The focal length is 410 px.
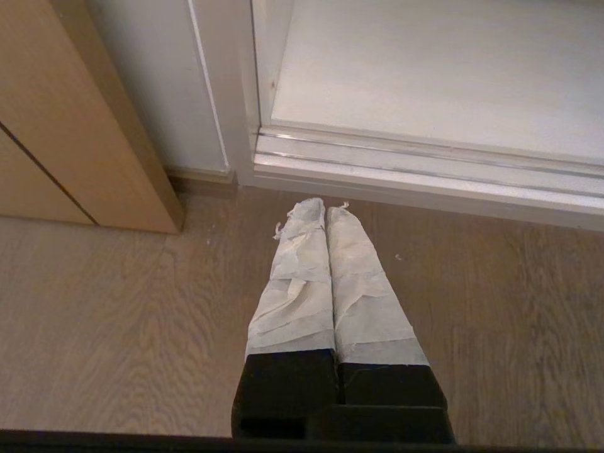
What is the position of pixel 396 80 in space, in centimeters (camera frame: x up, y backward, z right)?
(31.0, -87.6, 20.0)

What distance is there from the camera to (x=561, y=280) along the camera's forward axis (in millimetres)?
787

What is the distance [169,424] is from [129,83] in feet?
1.741

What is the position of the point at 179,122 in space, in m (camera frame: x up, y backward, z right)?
(0.166, -0.644, -0.196)

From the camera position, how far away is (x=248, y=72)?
60.9cm

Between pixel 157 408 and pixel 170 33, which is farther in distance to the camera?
pixel 157 408

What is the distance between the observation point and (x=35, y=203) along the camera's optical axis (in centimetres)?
68.9

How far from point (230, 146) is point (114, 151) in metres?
0.227

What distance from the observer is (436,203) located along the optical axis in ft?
2.701

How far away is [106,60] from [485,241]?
0.718m

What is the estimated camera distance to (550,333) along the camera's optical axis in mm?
744

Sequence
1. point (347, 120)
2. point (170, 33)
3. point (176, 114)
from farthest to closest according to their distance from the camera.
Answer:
1. point (347, 120)
2. point (176, 114)
3. point (170, 33)

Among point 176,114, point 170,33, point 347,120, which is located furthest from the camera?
point 347,120

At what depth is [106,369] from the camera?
0.675 m

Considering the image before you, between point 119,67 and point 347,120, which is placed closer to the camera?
point 119,67

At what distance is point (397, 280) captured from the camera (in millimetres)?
770

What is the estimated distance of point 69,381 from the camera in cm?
66.4

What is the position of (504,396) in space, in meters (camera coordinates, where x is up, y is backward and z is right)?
(-0.286, -0.694, 0.341)

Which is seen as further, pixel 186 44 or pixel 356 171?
pixel 356 171

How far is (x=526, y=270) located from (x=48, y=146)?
83.1cm

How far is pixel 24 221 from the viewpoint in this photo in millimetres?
774

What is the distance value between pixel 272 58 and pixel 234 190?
25.8 centimetres

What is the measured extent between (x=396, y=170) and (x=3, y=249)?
77.1cm
